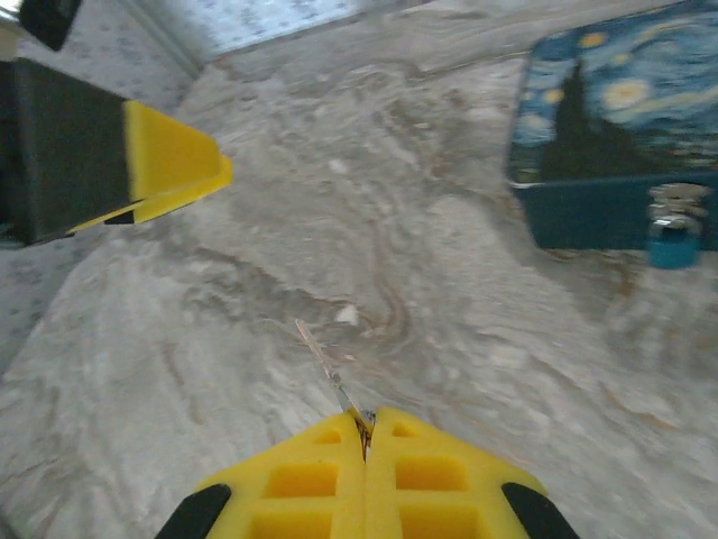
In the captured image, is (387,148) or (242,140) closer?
(387,148)

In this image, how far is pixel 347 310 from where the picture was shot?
36.5cm

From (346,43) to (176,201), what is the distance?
43.9cm

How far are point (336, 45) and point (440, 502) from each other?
636 mm

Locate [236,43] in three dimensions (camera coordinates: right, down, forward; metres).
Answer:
(-0.219, -0.398, 0.764)

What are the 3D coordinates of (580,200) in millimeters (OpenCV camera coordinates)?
(124, -39, 246)

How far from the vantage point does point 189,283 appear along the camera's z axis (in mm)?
495

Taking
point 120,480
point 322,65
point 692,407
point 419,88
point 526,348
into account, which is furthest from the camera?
point 322,65

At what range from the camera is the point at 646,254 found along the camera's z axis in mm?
270

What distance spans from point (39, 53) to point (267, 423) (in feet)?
2.247

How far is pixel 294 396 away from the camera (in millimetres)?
349

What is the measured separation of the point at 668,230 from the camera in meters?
0.242

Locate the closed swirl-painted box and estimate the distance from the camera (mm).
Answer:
(611, 107), 245 mm

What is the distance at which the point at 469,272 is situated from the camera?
0.326 m

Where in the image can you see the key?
(327,364)

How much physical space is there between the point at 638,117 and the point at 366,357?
23.1 centimetres

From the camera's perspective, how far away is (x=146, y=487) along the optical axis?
379 millimetres

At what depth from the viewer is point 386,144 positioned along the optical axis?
17.48 inches

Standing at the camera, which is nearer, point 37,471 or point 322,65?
point 37,471
